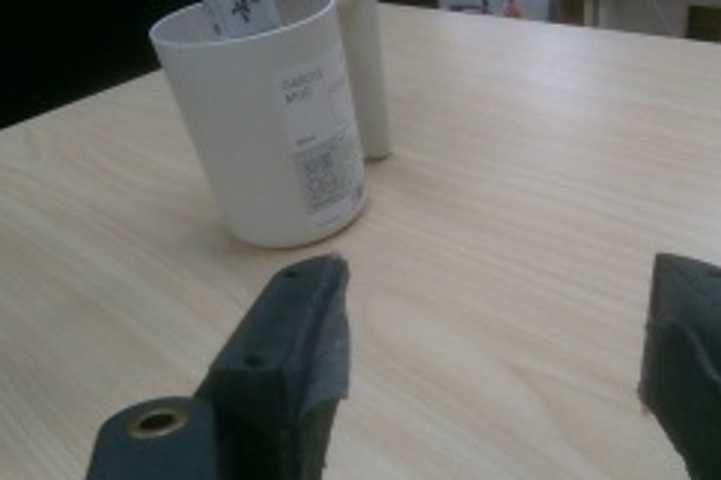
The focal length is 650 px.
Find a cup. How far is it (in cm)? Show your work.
Location: (260, 87)
Endpoints: (193, 135), (354, 105)
Size in the image = sqrt((354 - 193)^2 + (135 - 105)^2) = 164 px
Real size ≈ 6.7 cm
Distance from the camera = focal length * real size / size in the image = 650 * 6.7 / 164 = 26.6 cm
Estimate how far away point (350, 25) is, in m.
0.302
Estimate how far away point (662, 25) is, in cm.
161.2
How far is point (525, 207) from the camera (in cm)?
30.1
